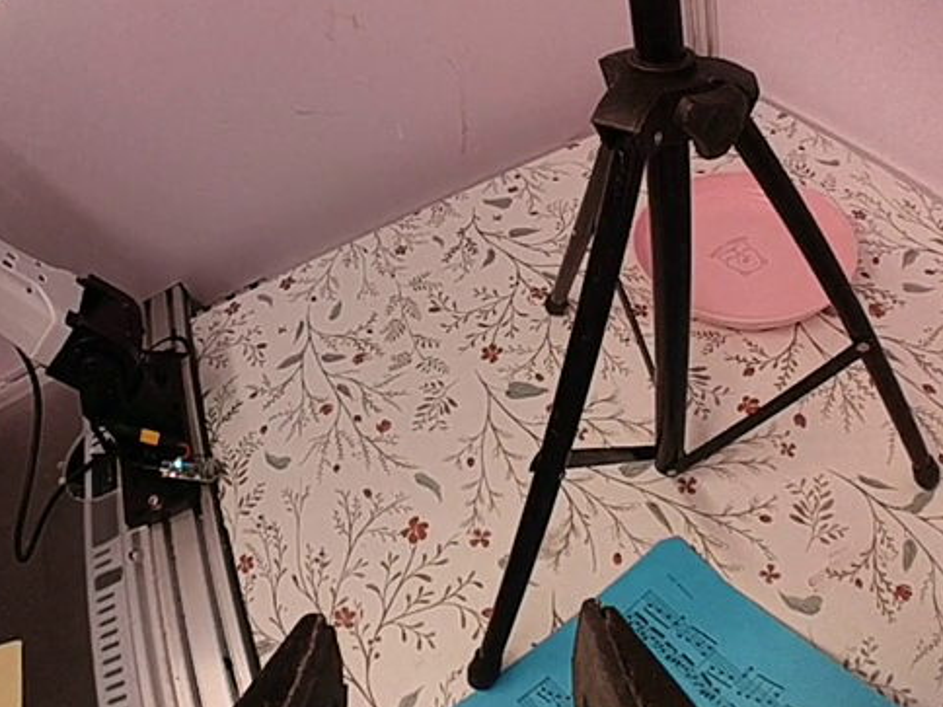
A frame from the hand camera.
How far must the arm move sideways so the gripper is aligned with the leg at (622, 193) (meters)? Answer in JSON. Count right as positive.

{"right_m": 0.063}

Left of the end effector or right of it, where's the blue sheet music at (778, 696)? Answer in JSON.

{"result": "right"}

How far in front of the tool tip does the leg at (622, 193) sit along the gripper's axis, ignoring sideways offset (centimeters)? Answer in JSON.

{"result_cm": 16.8}

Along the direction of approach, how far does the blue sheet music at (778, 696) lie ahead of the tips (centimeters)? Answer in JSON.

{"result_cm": 10.3}

